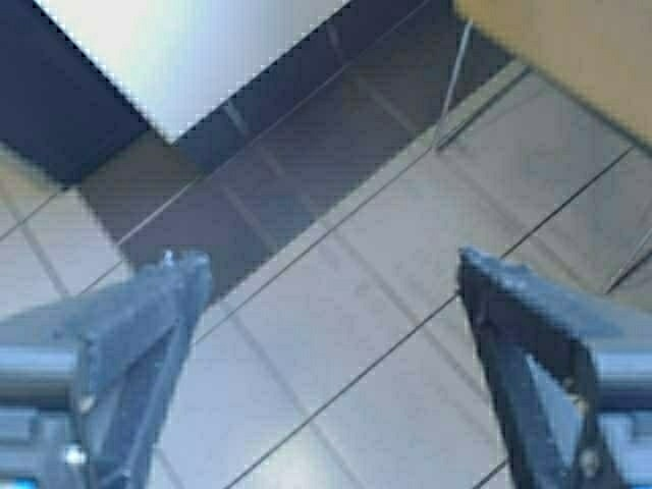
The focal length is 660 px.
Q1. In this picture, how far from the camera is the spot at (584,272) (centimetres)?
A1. The camera is 120.4cm from the spot at (584,272).

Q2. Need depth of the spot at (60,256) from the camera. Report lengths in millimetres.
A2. It's 1495mm away.

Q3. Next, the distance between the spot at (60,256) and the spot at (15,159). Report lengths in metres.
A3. Around 0.235m, point to point.

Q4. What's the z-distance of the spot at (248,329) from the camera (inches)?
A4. 51.8in from the camera.

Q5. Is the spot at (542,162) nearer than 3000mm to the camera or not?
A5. Yes

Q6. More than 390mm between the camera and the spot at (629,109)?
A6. Yes

